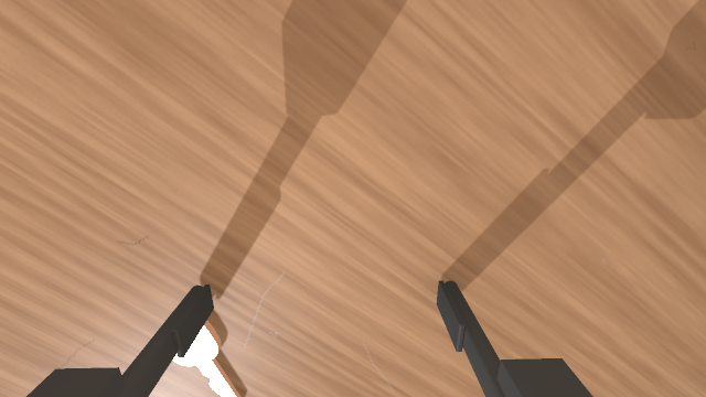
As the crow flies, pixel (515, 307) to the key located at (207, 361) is 0.129 meters.
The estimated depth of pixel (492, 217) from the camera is 0.112 meters.
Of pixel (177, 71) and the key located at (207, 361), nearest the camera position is pixel (177, 71).
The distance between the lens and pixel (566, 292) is 0.122 meters.
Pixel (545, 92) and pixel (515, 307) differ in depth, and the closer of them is pixel (545, 92).
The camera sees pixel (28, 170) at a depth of 0.106 meters.
